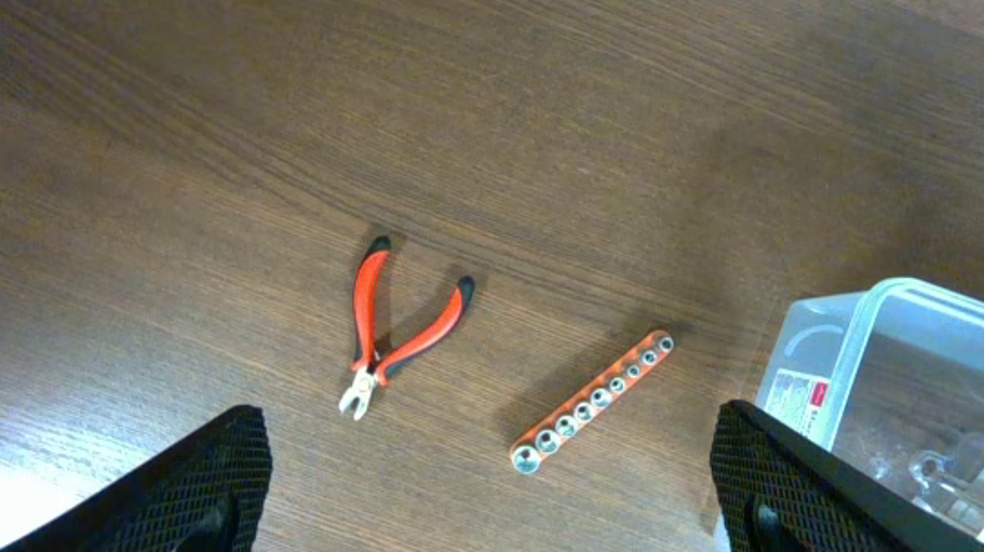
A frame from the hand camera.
Work out how far left or right the pliers is from the claw.
[a] left 7.3 cm [b] right 7.3 cm
a
I need to point straight at the orange socket rail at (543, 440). How much left/right, how much up/down?
[a] left 2.9 cm, down 20.2 cm [b] left 2.9 cm, up 20.2 cm [c] right 2.9 cm, up 20.2 cm [d] right 2.9 cm, down 20.2 cm
d
What's the spacing between the jaw tips and the container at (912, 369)?
[a] 38.5 cm [b] 27.4 cm [c] 19.6 cm
a
Estimate how far from the lens the pliers is.
[a] 35.9 cm [b] 69.5 cm
a
